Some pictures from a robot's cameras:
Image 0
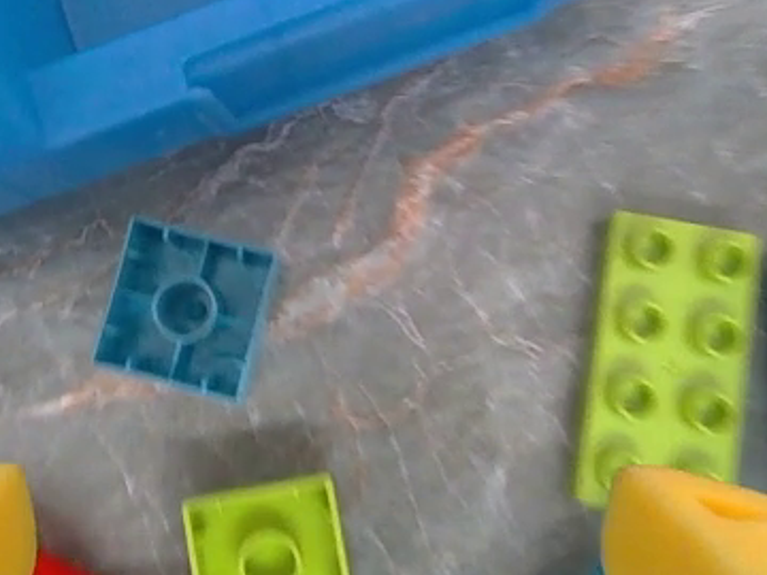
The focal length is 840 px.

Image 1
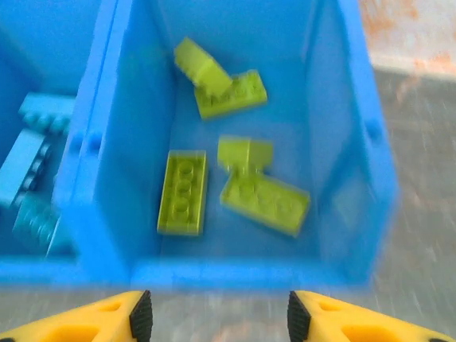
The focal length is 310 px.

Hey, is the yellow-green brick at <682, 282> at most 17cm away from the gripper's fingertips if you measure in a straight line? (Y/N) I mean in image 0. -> Y.
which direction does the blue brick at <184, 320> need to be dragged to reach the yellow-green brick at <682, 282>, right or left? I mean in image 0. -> Right.
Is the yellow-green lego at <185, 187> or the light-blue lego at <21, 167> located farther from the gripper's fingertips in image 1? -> The light-blue lego.
